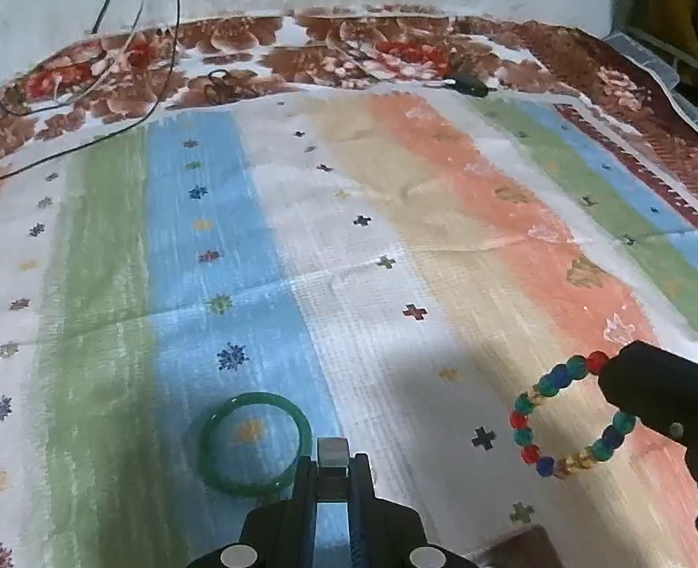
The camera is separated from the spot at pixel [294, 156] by 52.8 cm.
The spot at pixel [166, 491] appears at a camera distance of 23.6 cm.
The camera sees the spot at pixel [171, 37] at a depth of 77.1 cm.
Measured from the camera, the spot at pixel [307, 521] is 8.6 cm away.
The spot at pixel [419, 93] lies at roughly 71.7 cm from the camera.
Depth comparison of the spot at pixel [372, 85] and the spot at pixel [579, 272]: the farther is the spot at pixel [372, 85].
